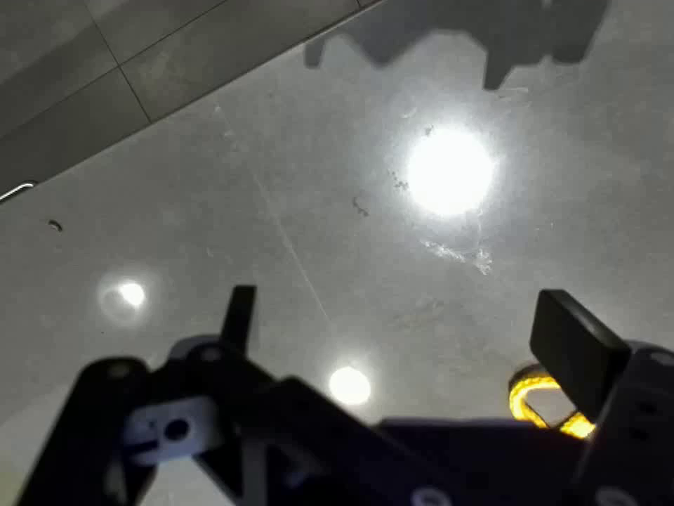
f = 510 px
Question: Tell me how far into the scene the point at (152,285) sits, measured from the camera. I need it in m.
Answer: 0.400

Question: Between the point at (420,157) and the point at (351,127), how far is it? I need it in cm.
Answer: 4.6

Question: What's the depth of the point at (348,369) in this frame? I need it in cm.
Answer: 39.8

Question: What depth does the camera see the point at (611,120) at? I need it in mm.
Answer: 293

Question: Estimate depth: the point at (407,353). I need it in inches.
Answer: 15.0

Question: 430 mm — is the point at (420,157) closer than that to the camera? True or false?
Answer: true

